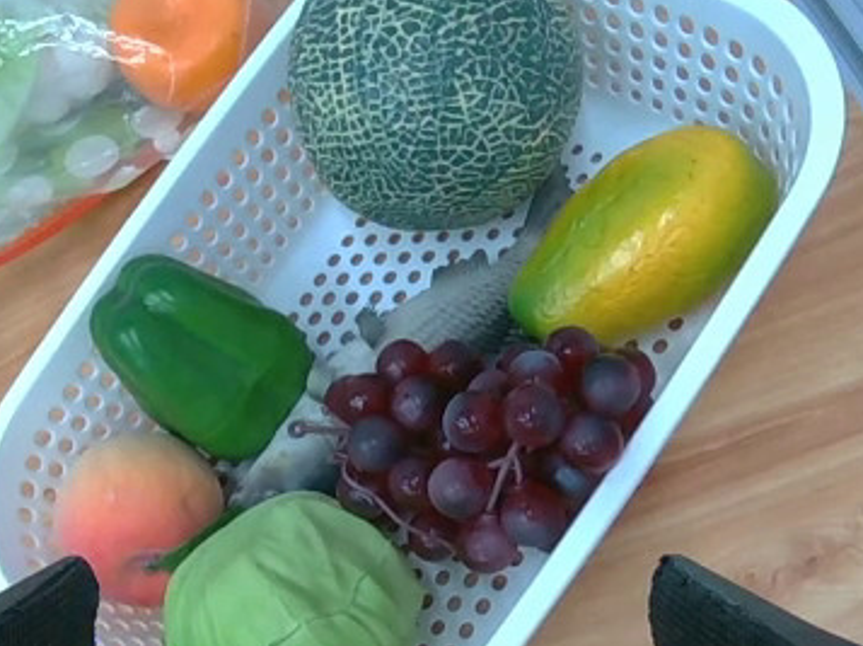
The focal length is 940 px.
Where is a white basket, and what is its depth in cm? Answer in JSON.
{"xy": [690, 44], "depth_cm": 36.6}
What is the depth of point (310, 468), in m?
0.384
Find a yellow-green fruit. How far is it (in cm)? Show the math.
Pixel: (651, 238)
Edges: (588, 184), (695, 306)
Span in pixels = sqrt((695 - 588)**2 + (306 - 184)**2) = 162 px
Real span ~ 6.2 cm
Distance = focal length * real span / span in pixels = 940 * 6.2 / 162 = 36.0 cm
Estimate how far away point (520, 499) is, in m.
0.304
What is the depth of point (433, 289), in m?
0.411
